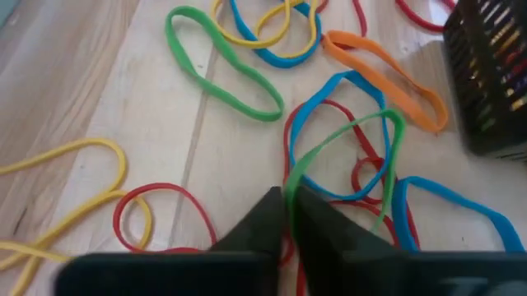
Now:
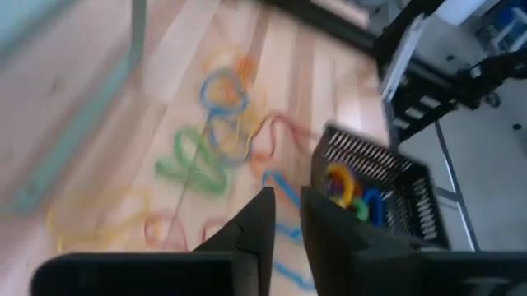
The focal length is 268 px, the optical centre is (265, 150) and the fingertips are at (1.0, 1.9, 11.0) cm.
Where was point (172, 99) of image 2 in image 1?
out of view
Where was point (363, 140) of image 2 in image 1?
out of view
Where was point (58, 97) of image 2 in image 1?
out of view
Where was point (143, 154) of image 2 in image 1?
[106, 72]
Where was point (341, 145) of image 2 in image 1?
out of view
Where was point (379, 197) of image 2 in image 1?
out of view
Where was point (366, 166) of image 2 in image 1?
out of view
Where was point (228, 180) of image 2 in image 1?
[284, 99]
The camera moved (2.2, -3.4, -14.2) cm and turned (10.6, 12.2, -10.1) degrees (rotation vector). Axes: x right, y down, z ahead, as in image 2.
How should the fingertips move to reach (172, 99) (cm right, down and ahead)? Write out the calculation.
In image 1: out of view, so can't triangulate
Depth by eye ≈ 29.9 cm
Right of the camera = (x − centre x) × depth / focal length = (172 − 265) × 29.9 / 268 = -10.4 cm
Down from the camera = (y − centre y) × depth / focal length = (99 − 150) × 29.9 / 268 = -5.7 cm
Offset = (right, down, depth) − fingertips = (-10.4, -5.7, 29.9) − (1.0, 1.9, 11.0) = (-11.4, -7.6, 18.9) cm
Would the fingertips close on that exact spot? no
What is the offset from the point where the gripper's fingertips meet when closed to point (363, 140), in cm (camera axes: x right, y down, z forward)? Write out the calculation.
In image 1: out of view, so can't triangulate
Depth by eye ≈ 31.1 cm
Right of the camera = (x − centre x) × depth / focal length = (363 − 265) × 31.1 / 268 = 11.4 cm
Down from the camera = (y − centre y) × depth / focal length = (140 − 150) × 31.1 / 268 = -1.2 cm
Offset = (right, down, depth) − fingertips = (11.4, -1.2, 31.1) − (1.0, 1.9, 11.0) = (10.4, -3.1, 20.1) cm
Would the fingertips close on that exact spot? no
